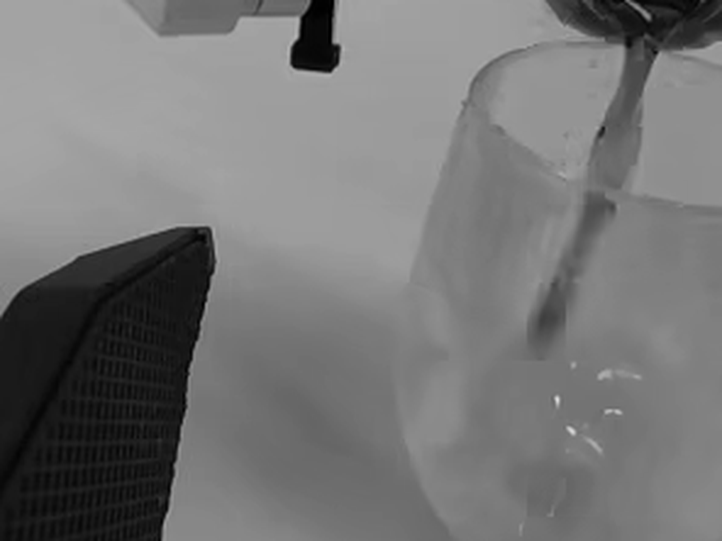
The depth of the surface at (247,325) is 363 millimetres.
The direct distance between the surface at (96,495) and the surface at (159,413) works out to 15 millimetres.
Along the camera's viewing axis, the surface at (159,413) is 89 millimetres out.
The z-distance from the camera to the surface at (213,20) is 171 millimetres.
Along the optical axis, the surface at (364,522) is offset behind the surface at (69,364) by 227 millimetres.
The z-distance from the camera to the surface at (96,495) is 75 millimetres.
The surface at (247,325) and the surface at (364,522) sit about 95 millimetres from each other.
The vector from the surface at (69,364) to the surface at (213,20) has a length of 113 millimetres.
